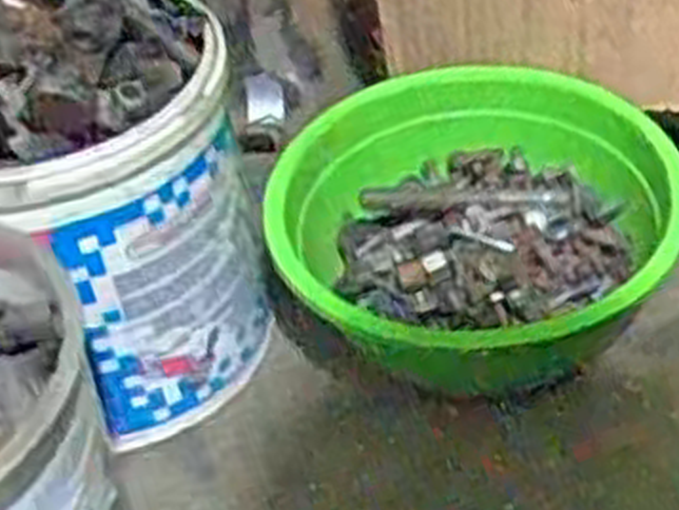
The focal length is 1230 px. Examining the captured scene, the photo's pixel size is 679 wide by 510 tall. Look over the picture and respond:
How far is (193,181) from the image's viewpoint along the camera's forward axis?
59.0 cm

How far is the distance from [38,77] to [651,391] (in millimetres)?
346

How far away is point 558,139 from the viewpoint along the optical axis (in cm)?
73.7

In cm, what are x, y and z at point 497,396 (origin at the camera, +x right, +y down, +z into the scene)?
(8.5, 7.6, 65.4)

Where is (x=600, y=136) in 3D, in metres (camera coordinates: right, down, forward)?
(0.151, -0.069, 0.702)

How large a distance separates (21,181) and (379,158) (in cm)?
24.2

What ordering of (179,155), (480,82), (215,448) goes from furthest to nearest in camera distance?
(480,82) → (215,448) → (179,155)

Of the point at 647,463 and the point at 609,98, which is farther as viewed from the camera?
the point at 609,98

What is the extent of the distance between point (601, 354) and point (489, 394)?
0.067 meters

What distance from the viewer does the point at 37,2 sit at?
0.564 metres

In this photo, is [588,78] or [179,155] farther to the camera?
[588,78]

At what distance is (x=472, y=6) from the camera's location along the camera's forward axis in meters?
0.724

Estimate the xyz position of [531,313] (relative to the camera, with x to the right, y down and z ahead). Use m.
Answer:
(0.105, 0.032, 0.664)

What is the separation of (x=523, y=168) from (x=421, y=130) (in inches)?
2.61

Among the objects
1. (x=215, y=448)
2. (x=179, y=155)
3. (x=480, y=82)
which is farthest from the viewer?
(x=480, y=82)

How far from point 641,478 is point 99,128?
1.027ft

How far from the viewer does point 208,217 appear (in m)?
0.612

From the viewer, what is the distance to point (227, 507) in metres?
0.635

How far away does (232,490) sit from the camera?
64.2 cm

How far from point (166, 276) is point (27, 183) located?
9.2 centimetres

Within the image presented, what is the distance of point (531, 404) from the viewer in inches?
25.58

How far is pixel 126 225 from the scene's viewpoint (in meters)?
0.574

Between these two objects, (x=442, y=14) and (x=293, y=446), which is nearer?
(x=293, y=446)
